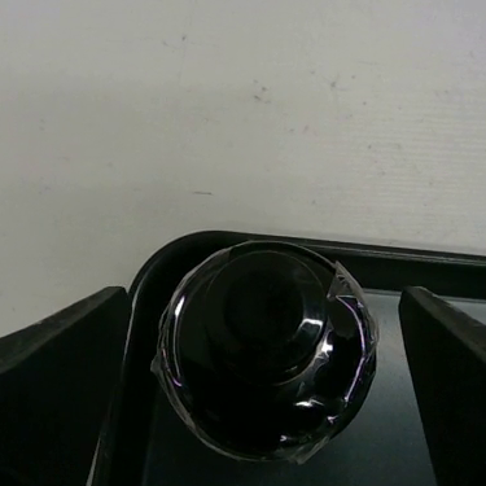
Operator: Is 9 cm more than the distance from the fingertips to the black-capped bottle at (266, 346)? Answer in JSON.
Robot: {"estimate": true}
